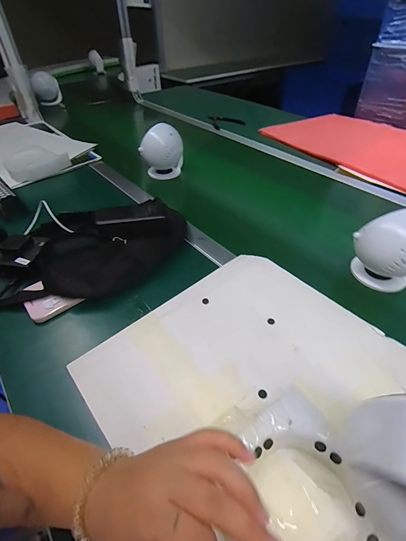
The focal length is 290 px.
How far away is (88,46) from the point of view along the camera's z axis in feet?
6.988

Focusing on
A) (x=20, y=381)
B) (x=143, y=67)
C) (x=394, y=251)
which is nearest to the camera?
(x=20, y=381)

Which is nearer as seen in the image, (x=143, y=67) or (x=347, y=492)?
(x=347, y=492)

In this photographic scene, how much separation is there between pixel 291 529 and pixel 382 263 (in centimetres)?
34.3

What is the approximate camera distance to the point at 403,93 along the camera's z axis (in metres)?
0.940

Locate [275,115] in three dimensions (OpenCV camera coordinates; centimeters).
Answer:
(27.8, -59.6, 110.9)

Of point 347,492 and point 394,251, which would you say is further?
point 394,251

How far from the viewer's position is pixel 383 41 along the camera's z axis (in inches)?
36.20

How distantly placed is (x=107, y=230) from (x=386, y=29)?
107.6 cm

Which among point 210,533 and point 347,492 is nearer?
point 210,533

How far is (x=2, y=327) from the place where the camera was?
419mm

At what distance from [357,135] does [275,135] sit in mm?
277

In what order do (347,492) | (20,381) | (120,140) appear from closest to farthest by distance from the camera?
(347,492)
(20,381)
(120,140)

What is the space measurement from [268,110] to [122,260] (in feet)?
3.162

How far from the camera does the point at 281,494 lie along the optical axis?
0.272 metres

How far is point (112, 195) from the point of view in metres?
0.790

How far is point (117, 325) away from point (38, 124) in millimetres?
1032

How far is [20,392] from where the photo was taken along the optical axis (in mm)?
348

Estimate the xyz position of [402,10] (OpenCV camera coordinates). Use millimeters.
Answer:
(595, -775, 861)

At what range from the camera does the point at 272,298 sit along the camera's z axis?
441 millimetres

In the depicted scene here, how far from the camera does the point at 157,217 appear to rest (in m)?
0.527

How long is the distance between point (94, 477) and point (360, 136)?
112.8 centimetres

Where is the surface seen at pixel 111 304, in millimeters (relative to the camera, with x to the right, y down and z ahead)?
(-142, 52, 448)
